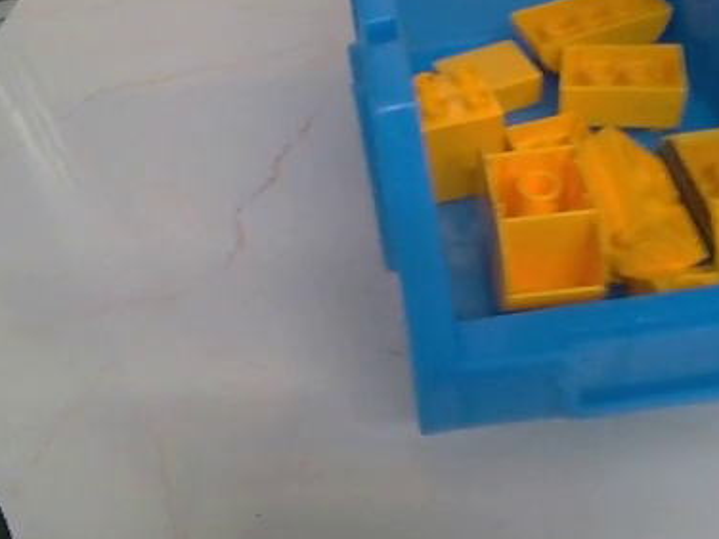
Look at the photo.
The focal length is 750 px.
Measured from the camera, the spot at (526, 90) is thirteen inches away.
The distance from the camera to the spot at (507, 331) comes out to eight inches.
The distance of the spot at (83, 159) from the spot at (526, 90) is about eight inches.
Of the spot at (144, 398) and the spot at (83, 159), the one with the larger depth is the spot at (83, 159).
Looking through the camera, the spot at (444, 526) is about nine inches away.
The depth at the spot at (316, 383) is ten inches.
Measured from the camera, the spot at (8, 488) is ten inches away.
